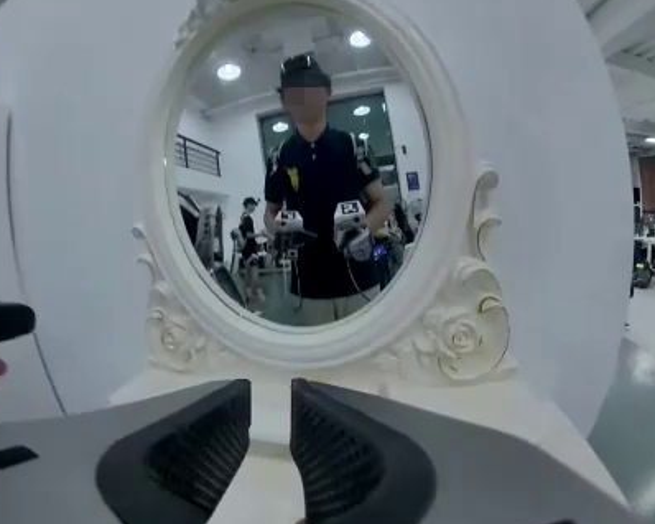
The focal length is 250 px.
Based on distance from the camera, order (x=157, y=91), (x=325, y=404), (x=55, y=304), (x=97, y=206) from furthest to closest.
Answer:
(x=55, y=304) > (x=97, y=206) > (x=157, y=91) > (x=325, y=404)

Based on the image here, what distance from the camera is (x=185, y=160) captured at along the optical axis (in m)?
0.42

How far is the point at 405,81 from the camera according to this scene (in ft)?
1.13

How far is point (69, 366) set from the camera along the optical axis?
612 millimetres

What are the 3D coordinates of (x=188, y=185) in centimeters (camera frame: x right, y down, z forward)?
(-27.0, -15.4, 42.9)

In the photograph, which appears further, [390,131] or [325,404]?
[390,131]

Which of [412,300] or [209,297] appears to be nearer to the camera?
[412,300]

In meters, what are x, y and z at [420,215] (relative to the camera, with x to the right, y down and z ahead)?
(0.143, -0.070, 0.378)

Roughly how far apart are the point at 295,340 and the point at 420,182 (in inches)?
12.57

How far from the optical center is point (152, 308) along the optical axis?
43.5cm

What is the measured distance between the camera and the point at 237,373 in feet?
1.43

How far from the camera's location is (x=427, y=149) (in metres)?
0.36

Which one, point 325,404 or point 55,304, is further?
point 55,304

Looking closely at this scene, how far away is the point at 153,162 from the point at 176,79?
0.17 meters

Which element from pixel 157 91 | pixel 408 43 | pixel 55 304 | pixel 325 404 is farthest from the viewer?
pixel 55 304

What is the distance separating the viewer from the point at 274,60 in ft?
1.22

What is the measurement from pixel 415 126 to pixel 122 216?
23.95 inches

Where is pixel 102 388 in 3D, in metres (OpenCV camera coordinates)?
(-0.731, 0.443, 0.575)

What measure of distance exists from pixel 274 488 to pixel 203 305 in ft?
1.07

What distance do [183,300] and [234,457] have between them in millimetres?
395

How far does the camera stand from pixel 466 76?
31.3 cm

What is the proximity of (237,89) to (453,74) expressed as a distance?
1.208ft

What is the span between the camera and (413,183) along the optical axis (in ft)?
1.25
